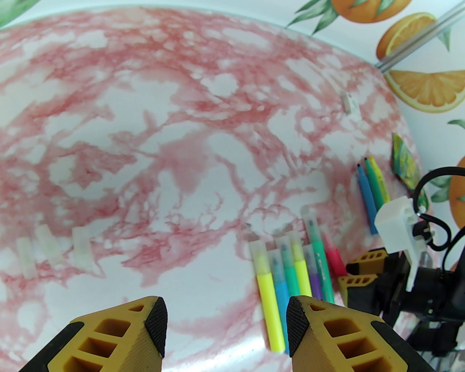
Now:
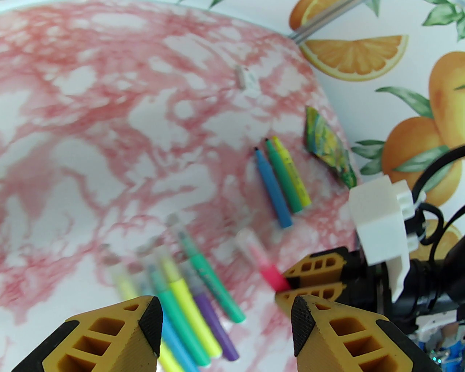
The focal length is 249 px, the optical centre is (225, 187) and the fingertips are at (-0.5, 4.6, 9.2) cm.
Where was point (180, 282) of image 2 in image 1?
[302, 262]
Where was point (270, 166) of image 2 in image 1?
[368, 181]
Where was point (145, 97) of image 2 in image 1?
[279, 110]
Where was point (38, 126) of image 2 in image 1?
[191, 116]
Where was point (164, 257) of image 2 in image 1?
[295, 239]
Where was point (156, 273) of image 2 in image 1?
[287, 252]
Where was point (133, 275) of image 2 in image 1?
[268, 251]
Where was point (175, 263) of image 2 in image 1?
[301, 246]
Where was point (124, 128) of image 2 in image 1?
[265, 132]
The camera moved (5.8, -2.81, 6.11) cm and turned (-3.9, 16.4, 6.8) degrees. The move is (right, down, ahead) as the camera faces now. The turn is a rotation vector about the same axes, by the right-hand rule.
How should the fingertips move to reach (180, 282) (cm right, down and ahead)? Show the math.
In image 1: (302, 262)
Lens distortion: too large to triangulate
Depth by eye ≈ 21.1 cm
Right of the camera ≈ -4.1 cm
Down from the camera ≈ 8.6 cm
Offset = (right, down, depth) − fingertips = (-4.1, 8.6, 21.1) − (-0.5, 4.6, 9.2) = (-3.6, 4.0, 11.9) cm
Between the fingers? no
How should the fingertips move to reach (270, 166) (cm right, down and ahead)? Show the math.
In image 1: (368, 181)
Lens distortion: too large to triangulate
Depth by eye ≈ 33.0 cm
Right of the camera = (x − centre x) × depth ÷ focal length = (270 − 225) × 33.0 ÷ 249 = 6.0 cm
Down from the camera = (y − centre y) × depth ÷ focal length = (166 − 187) × 33.0 ÷ 249 = -2.8 cm
Offset = (right, down, depth) − fingertips = (6.0, -2.8, 33.0) − (-0.5, 4.6, 9.2) = (6.5, -7.4, 23.8) cm
Between the fingers? no
